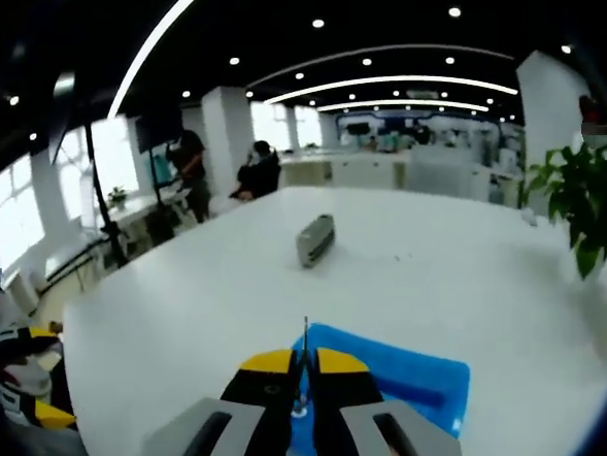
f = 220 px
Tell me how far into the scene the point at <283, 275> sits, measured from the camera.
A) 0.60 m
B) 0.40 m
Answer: B) 0.40 m
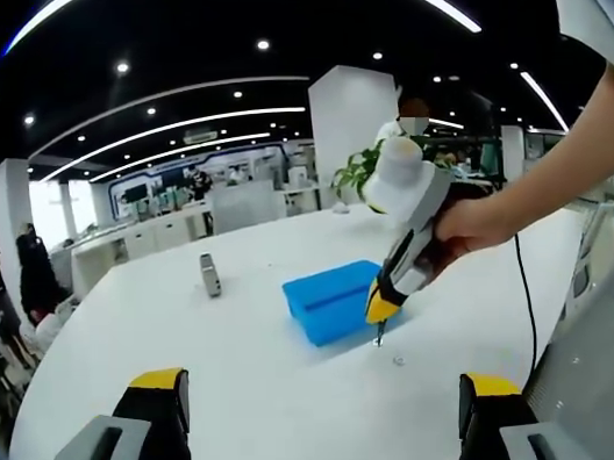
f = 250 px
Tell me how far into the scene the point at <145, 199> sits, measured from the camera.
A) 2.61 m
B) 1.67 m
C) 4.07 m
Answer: C) 4.07 m
